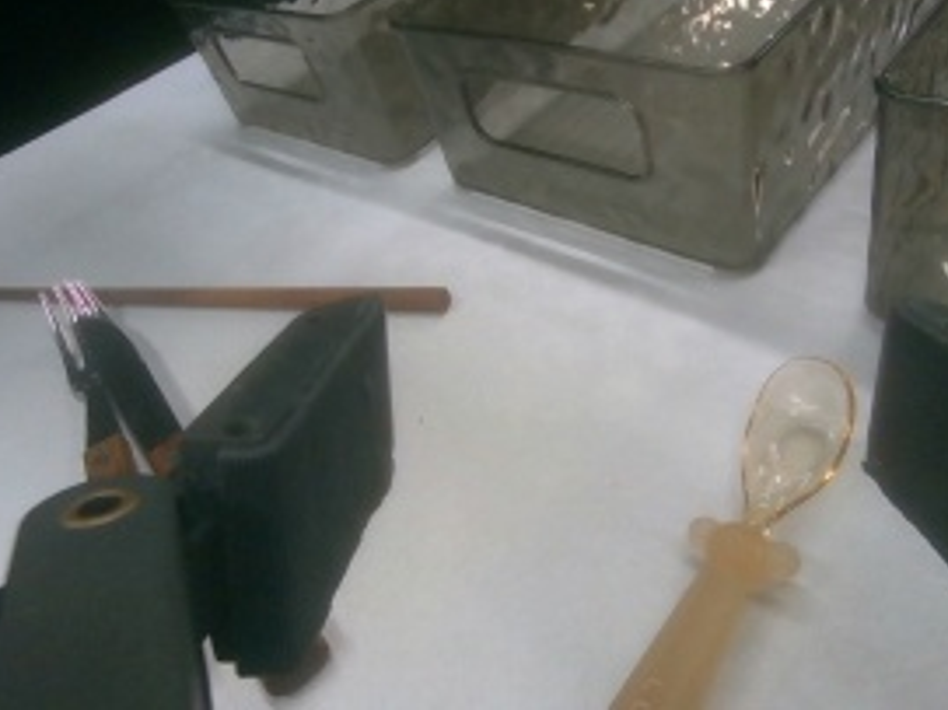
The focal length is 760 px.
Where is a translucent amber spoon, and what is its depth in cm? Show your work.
Location: (774, 484)
Edge pixels: (693, 523), (792, 567)
Size in the image = sqrt((792 - 693)^2 + (567 - 523)^2) = 108 px
Real size ≈ 2.7 cm
Depth = focal length * real size / size in the image = 760 * 2.7 / 108 = 19.0 cm
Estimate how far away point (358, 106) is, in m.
0.344
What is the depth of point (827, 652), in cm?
16.6
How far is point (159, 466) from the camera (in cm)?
23.7
